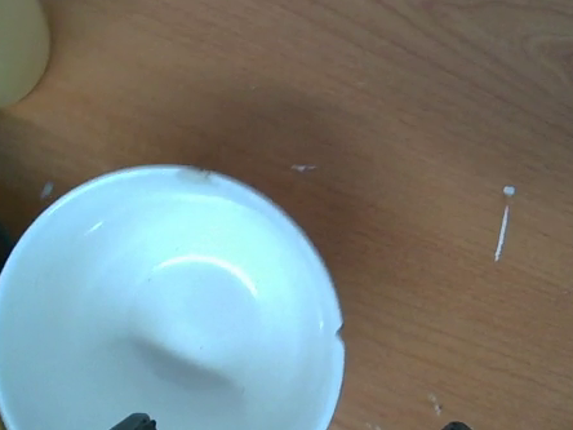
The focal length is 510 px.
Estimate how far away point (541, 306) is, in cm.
22.3
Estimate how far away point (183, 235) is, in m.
0.203
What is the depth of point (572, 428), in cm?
22.4
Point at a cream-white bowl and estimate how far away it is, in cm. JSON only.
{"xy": [164, 345], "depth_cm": 21.9}
